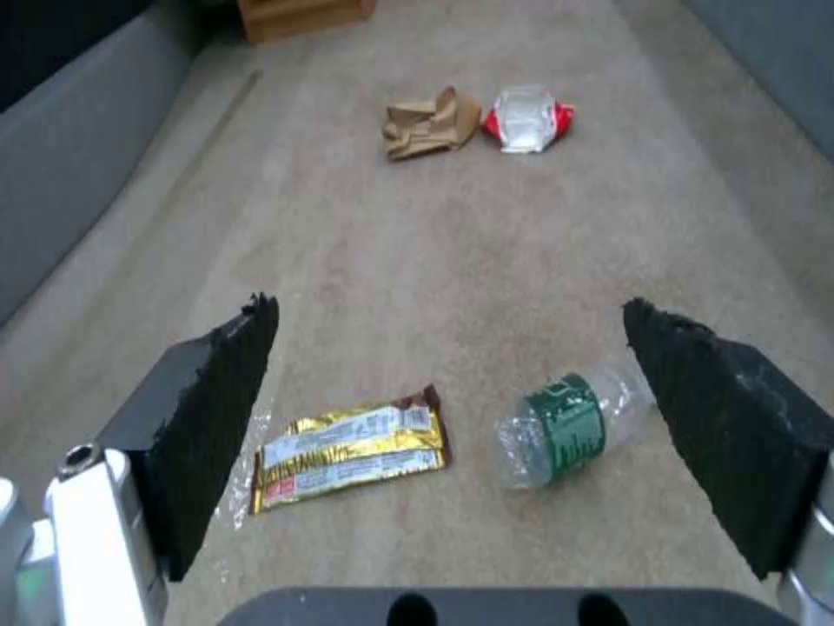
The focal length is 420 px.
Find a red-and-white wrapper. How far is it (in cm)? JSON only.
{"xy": [528, 119], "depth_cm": 70.1}
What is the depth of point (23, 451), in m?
0.521
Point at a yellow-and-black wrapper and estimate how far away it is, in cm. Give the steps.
Pixel: (352, 456)
Edge pixels: (254, 471), (443, 425)
Size in pixels = √((443 - 254)² + (471 - 425)²) = 195 px
Real size ≈ 20.0 cm
Depth = focal length × real size / size in pixels = 420 × 20.0 / 195 = 43.1 cm
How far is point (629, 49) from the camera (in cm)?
85.7
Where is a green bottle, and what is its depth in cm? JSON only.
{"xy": [565, 426], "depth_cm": 34.6}
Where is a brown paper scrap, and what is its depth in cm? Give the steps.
Pixel: (430, 123)
Edge pixels: (381, 132), (482, 111)
Size in pixels = √((482 - 381)² + (132 - 111)²) = 103 px
Real size ≈ 18.2 cm
Depth = focal length × real size / size in pixels = 420 × 18.2 / 103 = 74.2 cm
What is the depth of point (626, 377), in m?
0.388
